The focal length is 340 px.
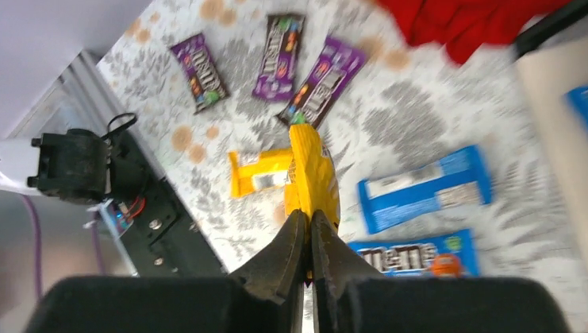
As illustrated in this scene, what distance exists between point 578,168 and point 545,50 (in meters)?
0.124

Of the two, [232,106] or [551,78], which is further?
[232,106]

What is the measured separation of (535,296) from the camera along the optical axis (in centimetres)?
3.1

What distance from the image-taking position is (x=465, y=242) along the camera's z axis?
1.119ft

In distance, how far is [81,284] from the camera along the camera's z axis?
0.112ft

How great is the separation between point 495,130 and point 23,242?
76.8 centimetres

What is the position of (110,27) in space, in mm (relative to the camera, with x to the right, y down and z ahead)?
(-344, -260, 662)

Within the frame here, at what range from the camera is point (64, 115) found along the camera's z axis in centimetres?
65.4

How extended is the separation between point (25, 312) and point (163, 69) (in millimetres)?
467

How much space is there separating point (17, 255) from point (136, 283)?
2.519ft

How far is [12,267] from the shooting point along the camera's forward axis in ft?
2.036

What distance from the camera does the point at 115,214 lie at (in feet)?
1.827

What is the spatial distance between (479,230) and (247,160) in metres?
0.287

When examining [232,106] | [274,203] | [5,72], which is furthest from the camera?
[5,72]

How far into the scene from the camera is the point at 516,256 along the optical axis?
1.103 feet

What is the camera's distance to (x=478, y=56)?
0.390m

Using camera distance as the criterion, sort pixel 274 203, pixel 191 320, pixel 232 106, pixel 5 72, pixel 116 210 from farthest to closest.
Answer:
pixel 5 72, pixel 116 210, pixel 232 106, pixel 274 203, pixel 191 320

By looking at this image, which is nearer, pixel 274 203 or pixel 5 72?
pixel 274 203

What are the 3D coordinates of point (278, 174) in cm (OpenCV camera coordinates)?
(-1.9, 1.0, 42.9)

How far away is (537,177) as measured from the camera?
1.125ft

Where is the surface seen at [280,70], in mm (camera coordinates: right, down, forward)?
(-18, -129, 467)

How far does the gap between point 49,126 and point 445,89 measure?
69.5 centimetres

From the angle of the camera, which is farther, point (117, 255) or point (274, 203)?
point (117, 255)
